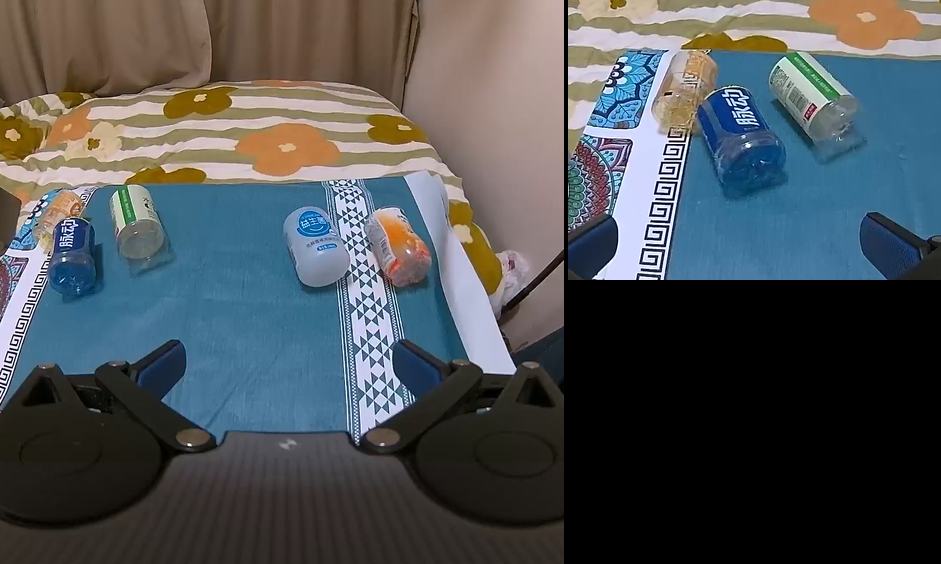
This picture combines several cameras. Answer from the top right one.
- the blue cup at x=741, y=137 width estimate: 6.0 cm.
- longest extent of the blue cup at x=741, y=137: 10.8 cm.
